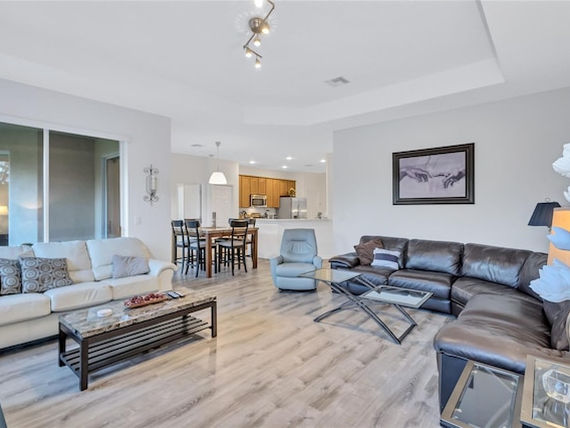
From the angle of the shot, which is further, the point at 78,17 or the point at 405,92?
the point at 405,92

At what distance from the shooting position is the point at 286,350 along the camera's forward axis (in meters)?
2.83

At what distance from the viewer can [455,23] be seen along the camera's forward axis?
2820mm

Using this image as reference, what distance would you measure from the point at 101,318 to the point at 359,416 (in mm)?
2043

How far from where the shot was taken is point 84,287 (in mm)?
3241

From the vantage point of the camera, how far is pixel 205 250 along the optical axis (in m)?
6.11

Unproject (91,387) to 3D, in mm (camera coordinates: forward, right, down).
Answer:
(2308, -1387, 1246)

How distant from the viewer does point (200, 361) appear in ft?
8.72

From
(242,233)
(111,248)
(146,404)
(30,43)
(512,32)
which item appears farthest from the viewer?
(242,233)

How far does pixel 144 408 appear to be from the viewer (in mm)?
2063

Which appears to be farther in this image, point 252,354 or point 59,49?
point 59,49

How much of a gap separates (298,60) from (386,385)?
10.9 feet

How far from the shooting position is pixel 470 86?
3678mm

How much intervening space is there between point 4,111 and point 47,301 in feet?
7.24

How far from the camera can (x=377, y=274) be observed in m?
4.12

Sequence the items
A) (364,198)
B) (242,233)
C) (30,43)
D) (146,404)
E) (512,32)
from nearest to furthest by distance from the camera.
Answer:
(146,404) < (512,32) < (30,43) < (364,198) < (242,233)

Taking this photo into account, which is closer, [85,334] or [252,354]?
[85,334]

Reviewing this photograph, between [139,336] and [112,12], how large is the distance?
286 cm

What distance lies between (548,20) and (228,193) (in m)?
7.83

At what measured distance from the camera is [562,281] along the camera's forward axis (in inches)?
30.3

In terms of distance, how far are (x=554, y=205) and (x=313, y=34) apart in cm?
299

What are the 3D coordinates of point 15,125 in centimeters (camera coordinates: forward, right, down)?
(372, -309, -102)

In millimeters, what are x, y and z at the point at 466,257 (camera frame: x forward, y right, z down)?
(3956, 2318, 558)
